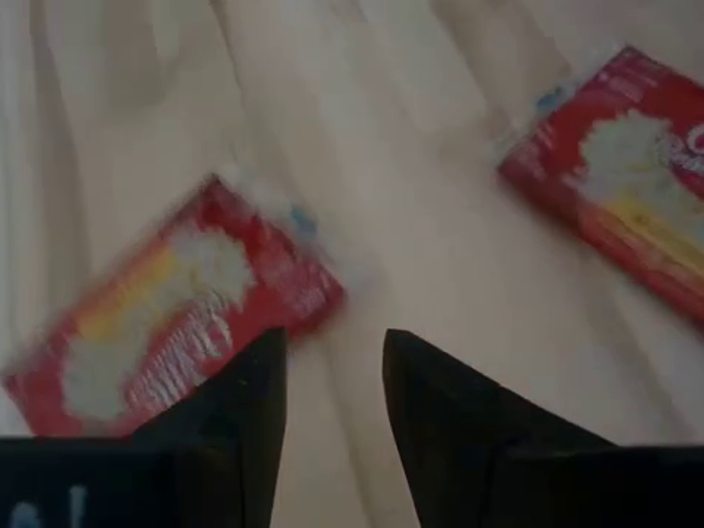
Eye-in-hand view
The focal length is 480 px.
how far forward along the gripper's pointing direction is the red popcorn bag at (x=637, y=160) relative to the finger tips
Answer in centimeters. about 13.3 centimeters
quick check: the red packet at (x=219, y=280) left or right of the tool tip left
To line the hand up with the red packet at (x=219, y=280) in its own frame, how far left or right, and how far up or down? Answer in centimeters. left by 5.1 centimeters, down by 3.3 centimeters
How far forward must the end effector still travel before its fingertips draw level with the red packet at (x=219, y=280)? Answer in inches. about 5.0 inches
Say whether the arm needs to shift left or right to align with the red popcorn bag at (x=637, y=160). right
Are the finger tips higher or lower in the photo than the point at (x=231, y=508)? higher
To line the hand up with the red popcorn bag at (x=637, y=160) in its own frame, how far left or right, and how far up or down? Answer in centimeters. right by 15.1 centimeters, up by 2.7 centimeters
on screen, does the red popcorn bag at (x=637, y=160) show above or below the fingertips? above
